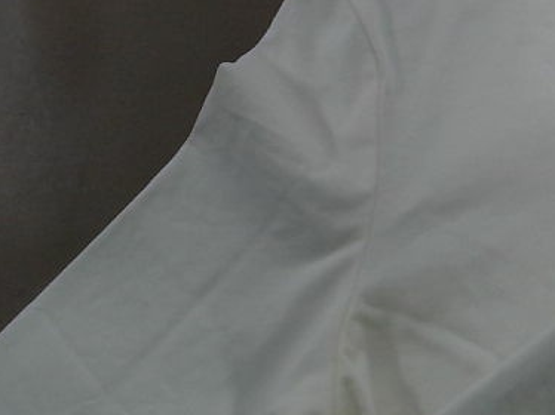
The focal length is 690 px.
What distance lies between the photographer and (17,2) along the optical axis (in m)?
0.404

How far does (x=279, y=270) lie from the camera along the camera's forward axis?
314 mm

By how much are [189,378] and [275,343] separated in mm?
46

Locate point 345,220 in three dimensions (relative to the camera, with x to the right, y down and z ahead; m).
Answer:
(0.030, 0.006, 0.308)

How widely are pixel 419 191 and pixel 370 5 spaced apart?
94 millimetres

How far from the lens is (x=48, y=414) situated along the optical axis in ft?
1.123

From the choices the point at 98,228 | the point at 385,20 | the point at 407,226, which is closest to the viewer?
the point at 407,226

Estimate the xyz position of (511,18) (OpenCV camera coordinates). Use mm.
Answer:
(101, -82, 300)

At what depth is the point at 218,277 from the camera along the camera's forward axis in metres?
0.324

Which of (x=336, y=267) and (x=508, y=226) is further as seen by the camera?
(x=336, y=267)

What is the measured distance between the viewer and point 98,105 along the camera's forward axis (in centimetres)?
36.8

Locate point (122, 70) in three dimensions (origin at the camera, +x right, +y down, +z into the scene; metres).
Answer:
(-0.084, -0.074, 0.368)

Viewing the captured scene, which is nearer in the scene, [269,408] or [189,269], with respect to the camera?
[269,408]

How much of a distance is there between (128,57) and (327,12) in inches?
4.37

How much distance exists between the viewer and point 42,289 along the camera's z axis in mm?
358

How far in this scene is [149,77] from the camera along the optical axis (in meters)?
0.360

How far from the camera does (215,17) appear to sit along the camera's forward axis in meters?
0.353

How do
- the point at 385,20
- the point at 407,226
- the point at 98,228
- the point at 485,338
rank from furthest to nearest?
the point at 98,228 > the point at 385,20 > the point at 407,226 > the point at 485,338

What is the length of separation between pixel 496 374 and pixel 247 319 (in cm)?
12.7

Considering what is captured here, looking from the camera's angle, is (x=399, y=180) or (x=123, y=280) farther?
(x=123, y=280)

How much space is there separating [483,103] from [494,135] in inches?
0.62

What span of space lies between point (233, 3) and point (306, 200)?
0.370ft

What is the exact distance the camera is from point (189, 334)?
32.4 cm
